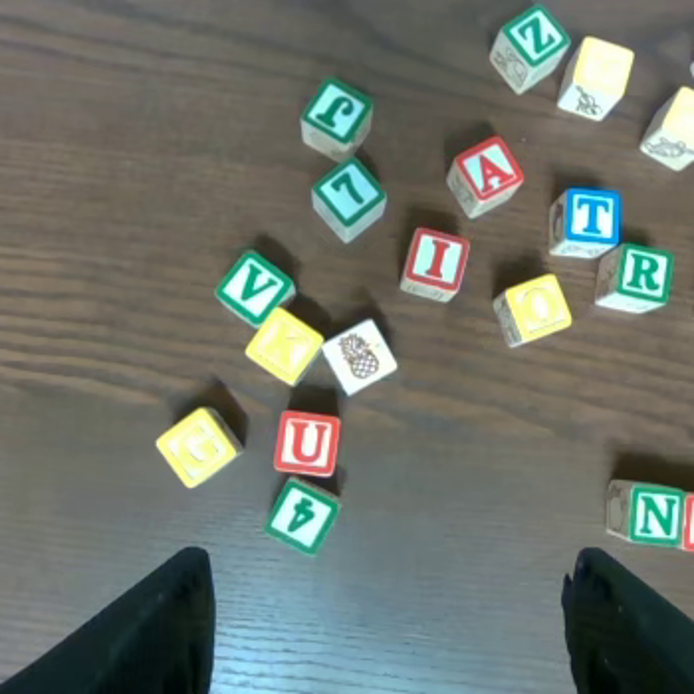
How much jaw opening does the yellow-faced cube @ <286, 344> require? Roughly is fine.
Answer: 3 cm
